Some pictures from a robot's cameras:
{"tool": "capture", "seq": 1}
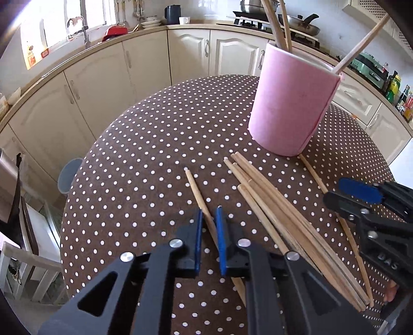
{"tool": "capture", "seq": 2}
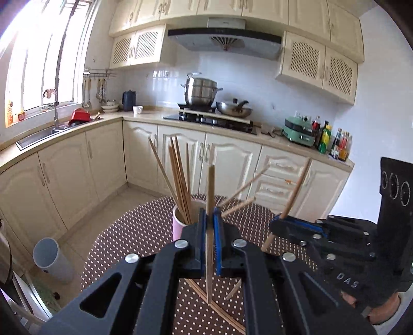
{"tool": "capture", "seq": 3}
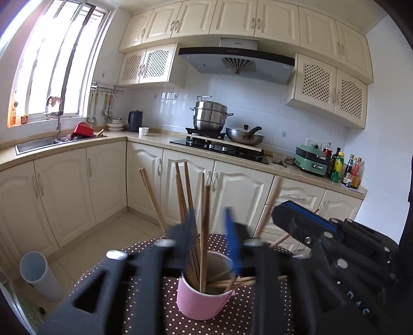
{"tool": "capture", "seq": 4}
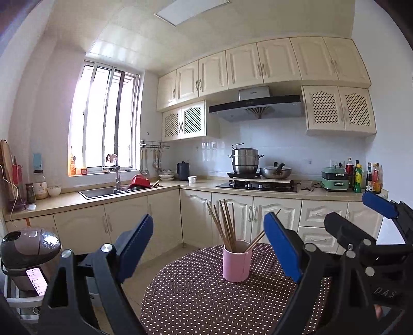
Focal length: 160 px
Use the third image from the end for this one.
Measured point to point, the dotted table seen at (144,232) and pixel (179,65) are 186.8 centimetres apart.
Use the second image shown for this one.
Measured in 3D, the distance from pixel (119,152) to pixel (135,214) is 136.2 centimetres.
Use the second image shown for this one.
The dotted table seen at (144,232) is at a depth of 40.6 centimetres.
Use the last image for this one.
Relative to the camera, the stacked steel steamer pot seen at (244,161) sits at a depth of 160.6 centimetres.
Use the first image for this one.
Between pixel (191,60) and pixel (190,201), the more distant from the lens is pixel (191,60).
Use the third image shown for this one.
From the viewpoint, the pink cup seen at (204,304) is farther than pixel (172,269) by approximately 10.7 centimetres.
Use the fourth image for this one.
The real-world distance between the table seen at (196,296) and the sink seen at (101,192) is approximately 152.7 centimetres.
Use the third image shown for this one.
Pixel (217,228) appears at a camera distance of 123.7 centimetres.
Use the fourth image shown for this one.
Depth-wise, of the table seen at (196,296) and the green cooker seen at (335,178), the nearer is the table.
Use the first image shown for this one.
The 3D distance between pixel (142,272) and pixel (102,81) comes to 129.7 centimetres.
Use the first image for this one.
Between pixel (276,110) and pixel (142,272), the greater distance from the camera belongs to pixel (276,110).
